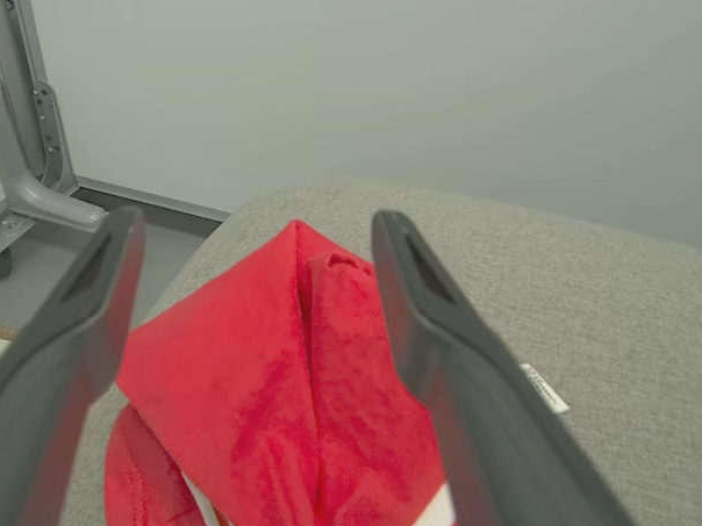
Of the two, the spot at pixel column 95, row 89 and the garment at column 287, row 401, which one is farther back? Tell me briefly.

Probably the spot at pixel column 95, row 89.

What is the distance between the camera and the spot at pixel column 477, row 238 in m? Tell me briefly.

About 0.376 m from the camera.

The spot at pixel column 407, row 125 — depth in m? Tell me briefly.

0.659 m or so.

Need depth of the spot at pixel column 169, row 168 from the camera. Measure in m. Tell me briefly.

About 0.785 m from the camera.

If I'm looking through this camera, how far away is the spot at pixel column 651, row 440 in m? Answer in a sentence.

I'd say 0.273 m.

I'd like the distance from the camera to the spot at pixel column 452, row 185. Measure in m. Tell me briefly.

About 0.690 m.

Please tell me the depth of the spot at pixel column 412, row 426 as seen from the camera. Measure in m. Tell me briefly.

Approximately 0.192 m.

